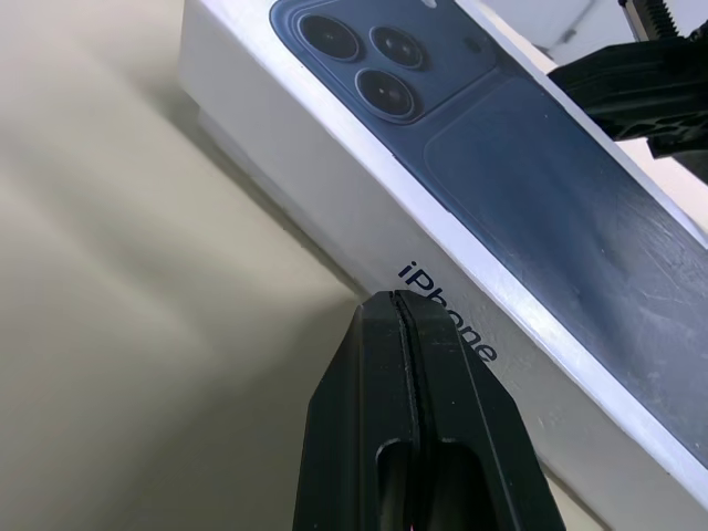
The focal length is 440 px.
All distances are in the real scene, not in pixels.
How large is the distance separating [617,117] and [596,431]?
108mm

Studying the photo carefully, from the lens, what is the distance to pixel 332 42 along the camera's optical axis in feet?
0.322

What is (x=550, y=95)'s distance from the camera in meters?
0.128

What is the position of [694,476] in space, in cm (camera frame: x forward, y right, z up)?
(8.5, 6.8, -4.2)

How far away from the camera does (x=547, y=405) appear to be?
9.3 cm

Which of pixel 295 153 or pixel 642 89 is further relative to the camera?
pixel 642 89

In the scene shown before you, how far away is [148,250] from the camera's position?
9.8 centimetres

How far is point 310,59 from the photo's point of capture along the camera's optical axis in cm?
9.3

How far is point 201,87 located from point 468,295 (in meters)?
0.078

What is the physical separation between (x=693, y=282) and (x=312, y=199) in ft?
0.348

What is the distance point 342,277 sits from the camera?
0.116 metres

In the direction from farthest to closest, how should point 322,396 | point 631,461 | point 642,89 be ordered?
point 642,89
point 631,461
point 322,396

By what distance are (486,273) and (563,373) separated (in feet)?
0.081

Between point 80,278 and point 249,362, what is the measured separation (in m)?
0.039

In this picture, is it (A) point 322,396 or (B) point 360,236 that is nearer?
(A) point 322,396

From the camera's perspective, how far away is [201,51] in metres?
0.096

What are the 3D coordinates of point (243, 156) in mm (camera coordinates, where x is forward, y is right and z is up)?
(113, -29, 29)

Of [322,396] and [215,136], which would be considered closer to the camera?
[322,396]

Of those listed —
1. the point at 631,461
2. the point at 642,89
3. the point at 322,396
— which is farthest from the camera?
the point at 642,89

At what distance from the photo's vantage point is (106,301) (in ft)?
0.292

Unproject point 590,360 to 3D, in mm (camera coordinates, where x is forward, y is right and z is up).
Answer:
(88, 48, -19)

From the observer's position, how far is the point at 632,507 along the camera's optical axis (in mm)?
95

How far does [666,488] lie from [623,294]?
4.2 centimetres
